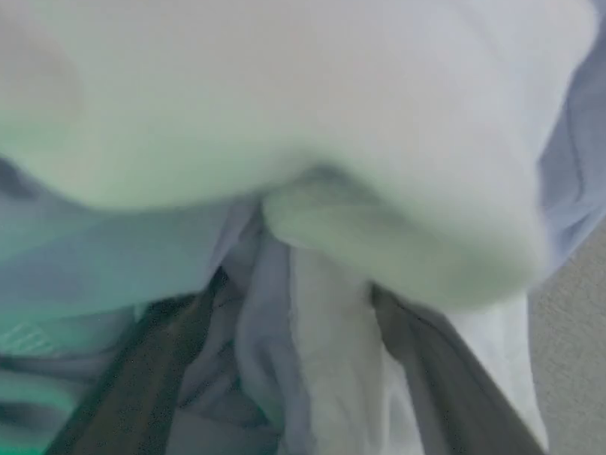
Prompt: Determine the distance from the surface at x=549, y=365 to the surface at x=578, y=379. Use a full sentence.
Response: Measured in 3D, the distance from the surface at x=549, y=365 to the surface at x=578, y=379 is 0.6 inches.

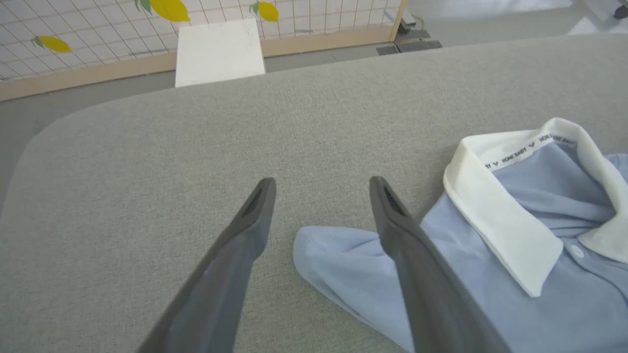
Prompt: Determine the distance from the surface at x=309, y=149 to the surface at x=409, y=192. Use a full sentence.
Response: Measured in 3D, the distance from the surface at x=309, y=149 to the surface at x=409, y=192 is 4.3 inches.

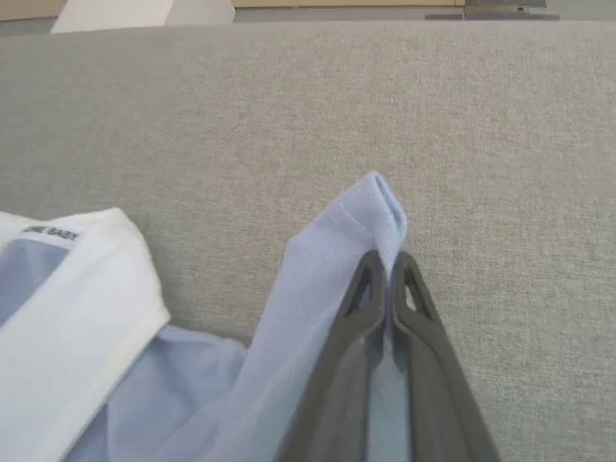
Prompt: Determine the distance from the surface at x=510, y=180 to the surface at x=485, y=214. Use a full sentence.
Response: Measured in 3D, the distance from the surface at x=510, y=180 to the surface at x=485, y=214 is 0.9 inches.

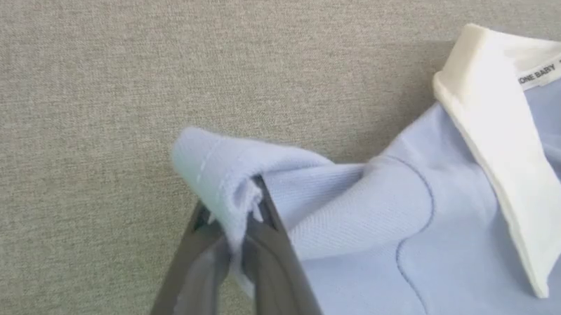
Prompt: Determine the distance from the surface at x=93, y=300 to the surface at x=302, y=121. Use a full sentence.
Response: Measured in 3D, the distance from the surface at x=93, y=300 to the surface at x=302, y=121 is 5.0 inches.

